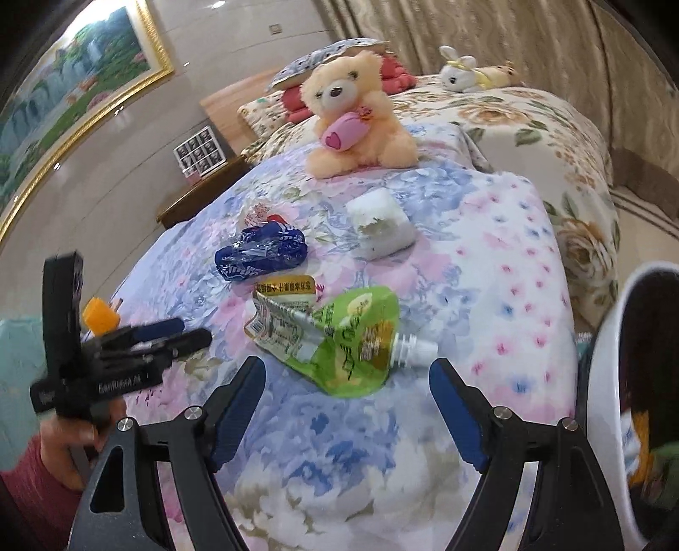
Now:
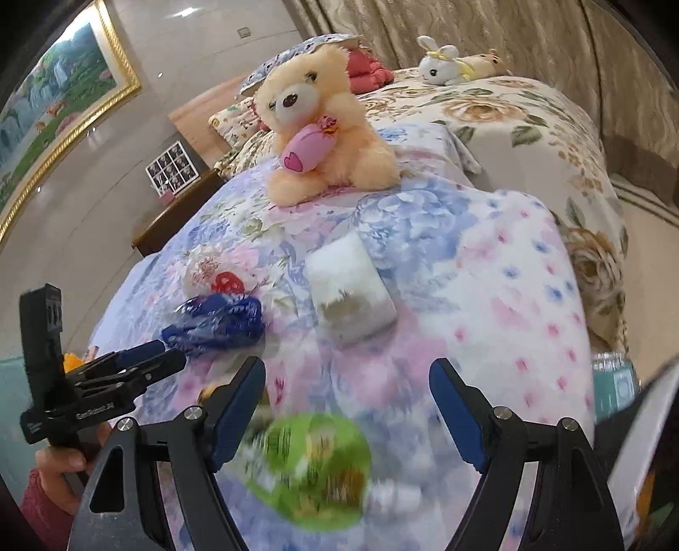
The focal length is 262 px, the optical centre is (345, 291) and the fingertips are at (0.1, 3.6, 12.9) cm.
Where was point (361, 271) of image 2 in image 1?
[390, 207]
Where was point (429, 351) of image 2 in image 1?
[438, 260]
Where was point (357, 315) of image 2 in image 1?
[387, 232]
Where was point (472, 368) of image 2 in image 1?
[470, 270]
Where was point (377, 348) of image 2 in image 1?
[399, 260]
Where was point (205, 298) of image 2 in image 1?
[263, 225]
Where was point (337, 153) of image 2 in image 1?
[369, 137]
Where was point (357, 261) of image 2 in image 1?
[387, 203]
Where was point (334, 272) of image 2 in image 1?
[369, 209]
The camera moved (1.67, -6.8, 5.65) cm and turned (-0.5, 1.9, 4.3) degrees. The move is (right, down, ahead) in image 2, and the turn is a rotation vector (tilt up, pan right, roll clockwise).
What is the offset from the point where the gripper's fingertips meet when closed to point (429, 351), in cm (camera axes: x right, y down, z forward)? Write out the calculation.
Match in image 1: (438, 260)
Lens distortion: small
Corrected for the turn = (438, 260) rotated by (0.5, -1.9, -4.3) degrees = (426, 252)
Parallax in y = 252 - 351 = -99 px
Pixels from centre = 252 - 291 = -39 px
Depth = (focal length * move down - pixels from centre * move ahead) / parallax = (262 * (-6.8) - (-39) * 5.65) / (-99) = (-1781.6 - (-220.35)) / (-99) = -1561.25 / (-99) = 15.8 cm
Right of the camera ≈ 5.4 cm
Down from the camera ≈ 3.9 cm
From the fingertips = (right, down, depth) - fingertips = (5.4, 3.9, 15.8) - (0.1, 3.6, 12.9) = (5.3, 0.3, 2.9) cm
Would closing now pinch that exact spot? no
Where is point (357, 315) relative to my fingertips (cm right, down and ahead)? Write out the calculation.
Match in image 1: (387, 232)
Lens distortion: small
Corrected for the turn = (387, 232) rotated by (0.5, -1.9, -4.3) degrees = (374, 227)
Parallax in y = 227 - 315 = -88 px
Pixels from centre = 227 - 291 = -64 px
Depth = (focal length * move down - pixels from centre * move ahead) / parallax = (262 * (-6.8) - (-64) * 5.65) / (-88) = (-1781.6 - (-361.6)) / (-88) = -1420 / (-88) = 16.1 cm
Right of the camera = (x - centre x) * depth / focal length = (357 - 345) * 16.1 / 262 = 0.7 cm
Down from the camera = (y - centre y) * depth / focal length = (315 - 291) * 16.1 / 262 = 1.5 cm
From the fingertips = (right, down, depth) - fingertips = (0.7, 1.5, 16.1) - (0.1, 3.6, 12.9) = (0.6, -2.1, 3.2) cm
Would closing now pinch that exact spot? no
